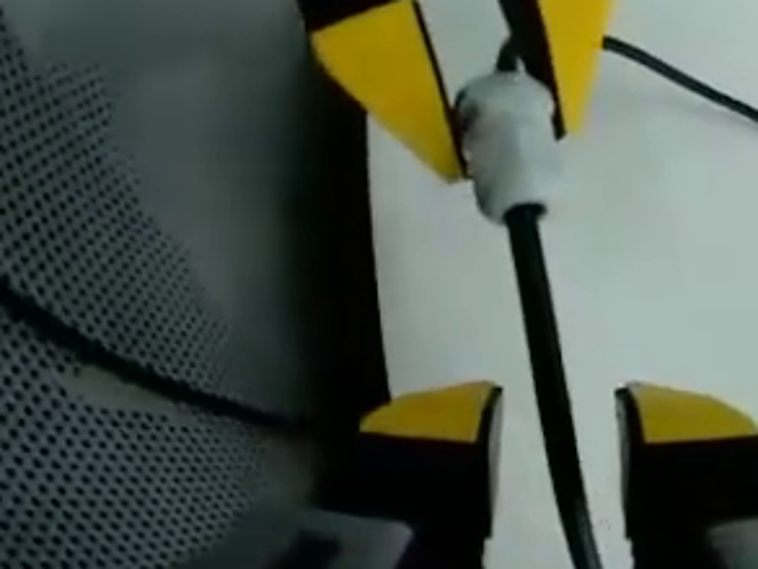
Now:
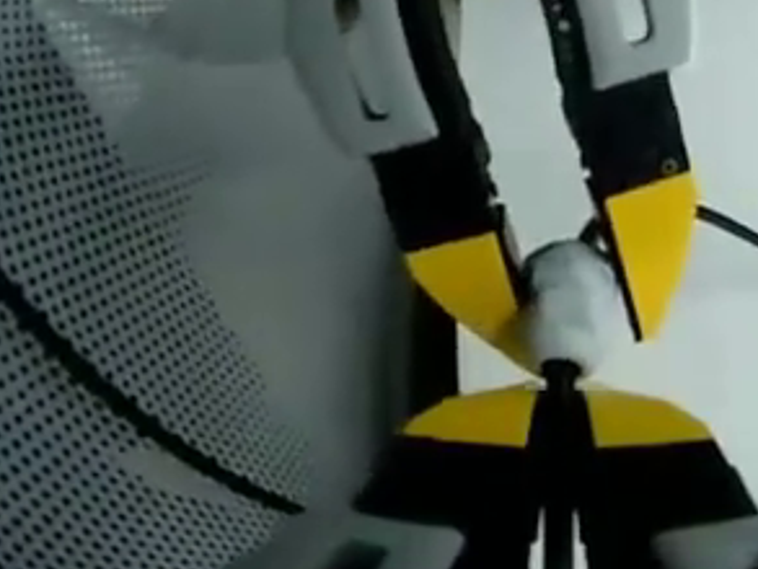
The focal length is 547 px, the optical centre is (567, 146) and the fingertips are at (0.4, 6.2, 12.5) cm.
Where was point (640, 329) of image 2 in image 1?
[561, 121]
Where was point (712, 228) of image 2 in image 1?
[638, 66]
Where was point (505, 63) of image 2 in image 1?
out of view
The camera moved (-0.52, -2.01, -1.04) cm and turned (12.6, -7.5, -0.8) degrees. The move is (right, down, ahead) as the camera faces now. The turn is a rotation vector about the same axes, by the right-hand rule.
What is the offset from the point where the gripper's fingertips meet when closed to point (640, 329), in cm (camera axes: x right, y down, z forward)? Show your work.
Same point in image 1: (561, 121)
Lens distortion: too large to triangulate
Depth ~ 13.1 cm
Right of the camera ~ 1.8 cm
Down from the camera ~ 4.6 cm
Offset = (right, down, depth) - fingertips = (1.8, 4.6, 13.1) - (0.4, 6.2, 12.5) = (1.4, -1.6, 0.6) cm
Would closing now pinch that exact spot? maybe
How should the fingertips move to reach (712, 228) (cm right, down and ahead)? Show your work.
Same point in image 1: (638, 66)
Lens distortion: too large to triangulate
Depth ~ 29.1 cm
Right of the camera ~ 8.0 cm
Down from the camera ~ 4.5 cm
Offset = (right, down, depth) - fingertips = (8.0, 4.5, 29.1) - (0.4, 6.2, 12.5) = (7.6, -1.7, 16.6) cm
Would closing now pinch that exact spot? no
